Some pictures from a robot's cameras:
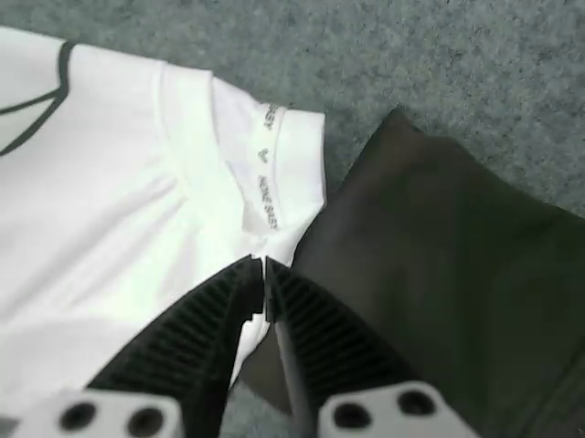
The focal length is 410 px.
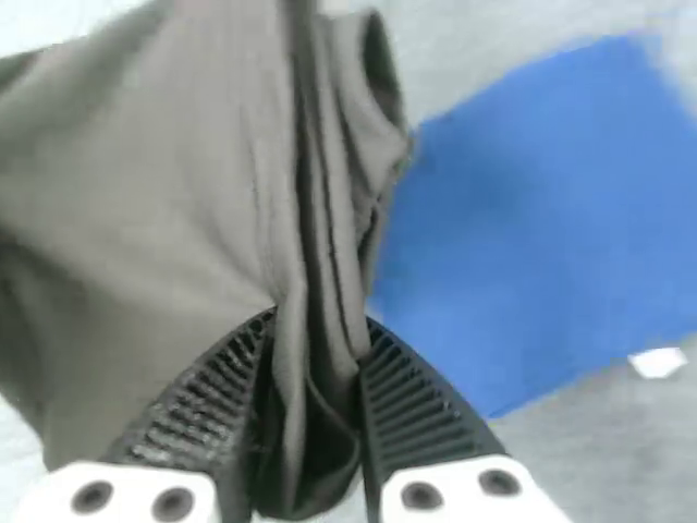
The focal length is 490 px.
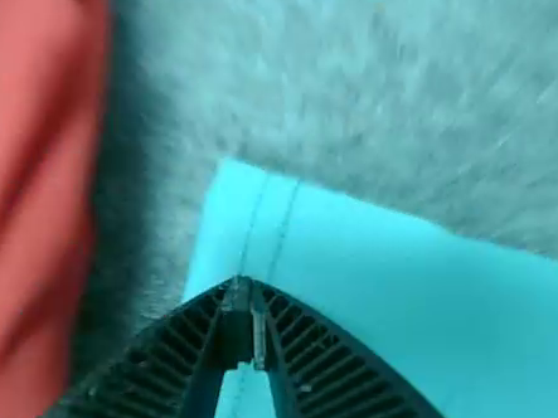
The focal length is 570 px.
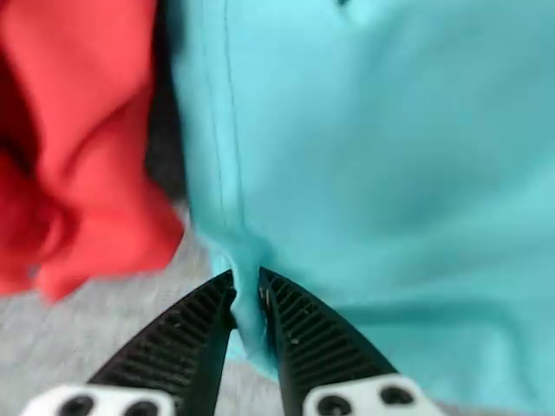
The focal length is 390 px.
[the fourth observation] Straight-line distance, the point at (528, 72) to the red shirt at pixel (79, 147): 4.8 inches.
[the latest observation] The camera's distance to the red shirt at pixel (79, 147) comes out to 3.5 inches.
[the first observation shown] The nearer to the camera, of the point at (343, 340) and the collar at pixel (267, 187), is the point at (343, 340).
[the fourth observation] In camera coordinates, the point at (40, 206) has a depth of 3.8 inches.
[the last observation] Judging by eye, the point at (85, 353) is 6.5 inches from the camera.
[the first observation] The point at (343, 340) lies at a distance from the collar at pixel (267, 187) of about 4.0 inches.
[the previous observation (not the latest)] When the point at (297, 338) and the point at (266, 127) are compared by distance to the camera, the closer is the point at (297, 338).
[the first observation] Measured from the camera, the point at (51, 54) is 6.8 inches away.
